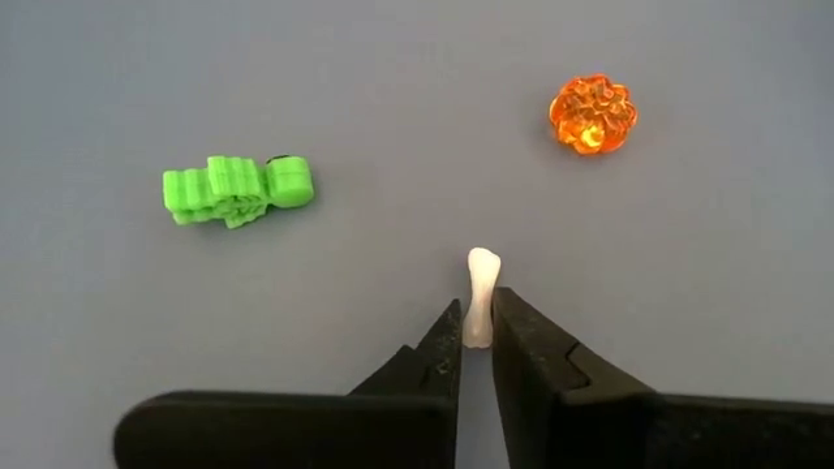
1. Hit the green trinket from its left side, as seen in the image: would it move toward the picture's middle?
yes
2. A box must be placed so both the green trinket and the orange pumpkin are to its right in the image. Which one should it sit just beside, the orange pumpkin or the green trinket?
the green trinket
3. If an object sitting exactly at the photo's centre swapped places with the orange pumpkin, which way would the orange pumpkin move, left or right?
left
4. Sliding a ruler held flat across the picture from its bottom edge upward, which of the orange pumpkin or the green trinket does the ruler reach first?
the green trinket
